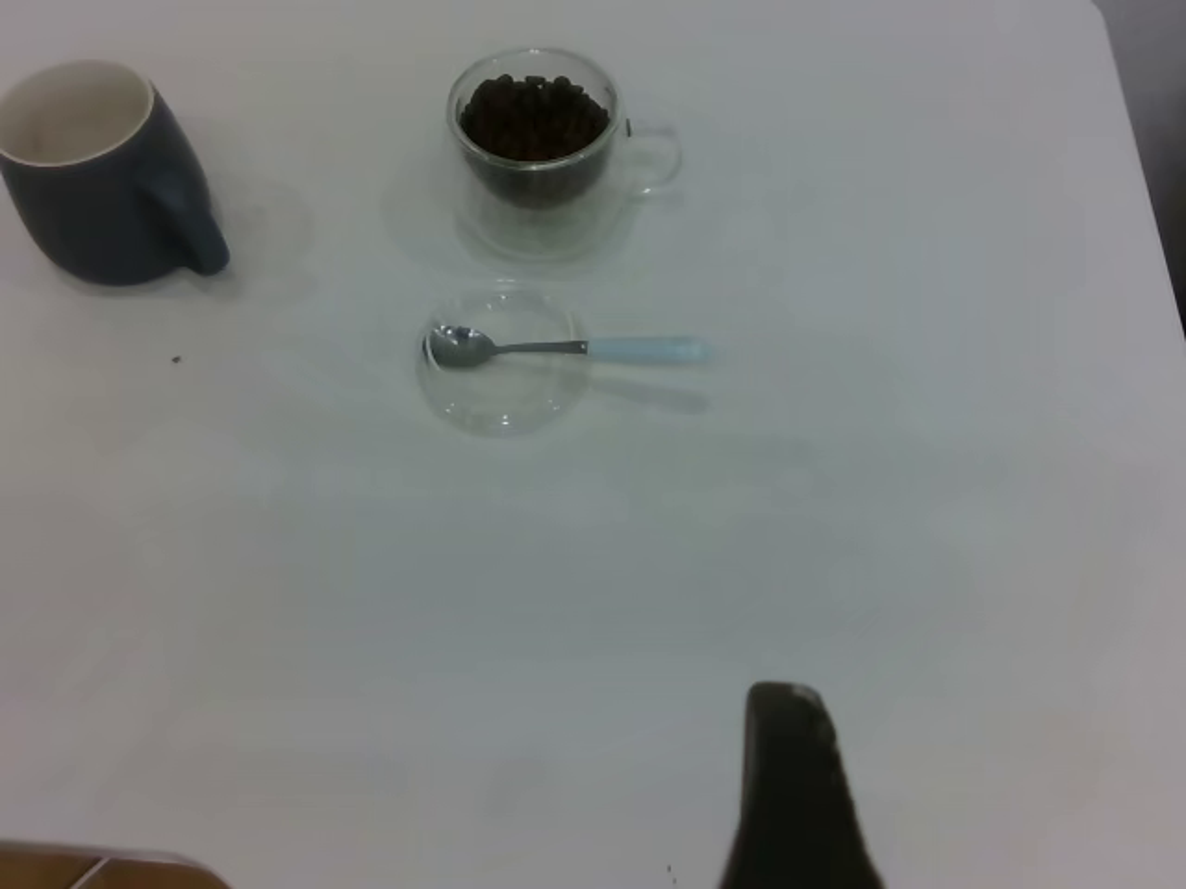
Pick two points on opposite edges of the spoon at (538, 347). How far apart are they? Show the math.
Actual size ≈ 14.3 cm
Endpoints: (423, 347), (706, 347)
Size in the image = 706 − 423 = 283 px
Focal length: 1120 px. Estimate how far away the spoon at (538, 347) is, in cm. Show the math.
Distance = focal length × actual size ÷ size in the image = 1120 × 14.3 ÷ 283 = 56.6 cm
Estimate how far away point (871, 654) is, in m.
0.486
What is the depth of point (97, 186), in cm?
53.6
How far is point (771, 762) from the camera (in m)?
0.104
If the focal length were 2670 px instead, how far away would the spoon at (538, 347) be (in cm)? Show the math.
Distance = focal length × actual size ÷ size in the image = 2670 × 14.3 ÷ 283 = 134.9 cm
